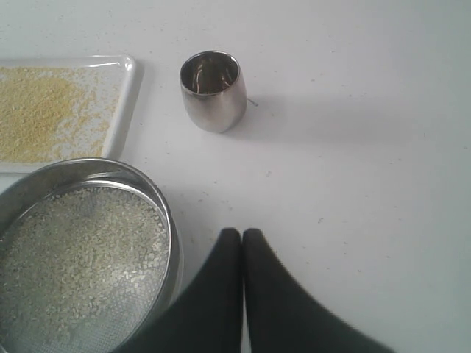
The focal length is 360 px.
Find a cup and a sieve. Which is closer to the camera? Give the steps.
Cup: pixel (211, 80), depth ≈ 44.0 cm
Sieve: pixel (90, 257), depth ≈ 33.1 cm
Depths: 33.1 < 44.0
Closer: sieve
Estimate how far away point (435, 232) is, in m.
0.36
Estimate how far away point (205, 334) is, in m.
0.06
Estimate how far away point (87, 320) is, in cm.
30.7
